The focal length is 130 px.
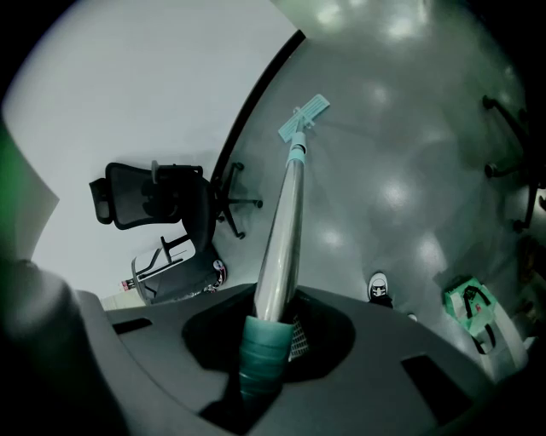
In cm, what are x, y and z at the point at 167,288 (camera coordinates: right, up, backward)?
(-112.5, -74.1, -104.7)

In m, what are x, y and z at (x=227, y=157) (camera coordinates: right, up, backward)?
(-0.435, 0.594, -1.121)

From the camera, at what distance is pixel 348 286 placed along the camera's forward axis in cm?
66.9

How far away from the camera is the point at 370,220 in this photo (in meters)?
0.56

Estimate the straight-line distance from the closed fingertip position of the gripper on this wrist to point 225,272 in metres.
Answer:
1.65

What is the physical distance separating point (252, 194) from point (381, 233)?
91.7cm

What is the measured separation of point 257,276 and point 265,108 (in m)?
1.46

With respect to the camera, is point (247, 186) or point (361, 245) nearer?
point (361, 245)

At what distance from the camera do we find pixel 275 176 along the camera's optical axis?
86.6 cm

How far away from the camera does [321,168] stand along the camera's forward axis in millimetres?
673

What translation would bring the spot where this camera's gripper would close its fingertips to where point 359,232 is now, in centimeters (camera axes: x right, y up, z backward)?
(46.3, -2.0, -49.6)

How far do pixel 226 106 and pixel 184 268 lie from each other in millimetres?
1657

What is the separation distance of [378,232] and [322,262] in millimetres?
373

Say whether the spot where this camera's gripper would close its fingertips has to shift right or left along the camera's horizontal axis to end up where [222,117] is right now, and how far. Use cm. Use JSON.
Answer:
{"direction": "left", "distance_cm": 38.4}

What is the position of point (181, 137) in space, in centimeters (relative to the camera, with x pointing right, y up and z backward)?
(-66.9, 59.8, -72.8)

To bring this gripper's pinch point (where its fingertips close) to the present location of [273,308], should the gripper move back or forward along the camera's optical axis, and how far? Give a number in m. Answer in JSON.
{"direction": "back", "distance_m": 0.029}

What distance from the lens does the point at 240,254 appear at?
4.235ft

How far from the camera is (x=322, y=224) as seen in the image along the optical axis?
0.73 m

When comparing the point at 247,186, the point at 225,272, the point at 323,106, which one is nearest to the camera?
the point at 323,106

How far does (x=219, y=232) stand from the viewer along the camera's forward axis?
4.817ft

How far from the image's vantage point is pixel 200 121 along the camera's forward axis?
2.366 ft

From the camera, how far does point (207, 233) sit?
0.76 m

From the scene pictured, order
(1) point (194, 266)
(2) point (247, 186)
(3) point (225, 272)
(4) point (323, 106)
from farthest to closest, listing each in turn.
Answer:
(3) point (225, 272) > (1) point (194, 266) > (2) point (247, 186) > (4) point (323, 106)

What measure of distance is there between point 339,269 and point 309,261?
198mm

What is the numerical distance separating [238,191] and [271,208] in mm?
404

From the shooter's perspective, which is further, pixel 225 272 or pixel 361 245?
pixel 225 272

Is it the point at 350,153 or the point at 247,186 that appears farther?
the point at 247,186
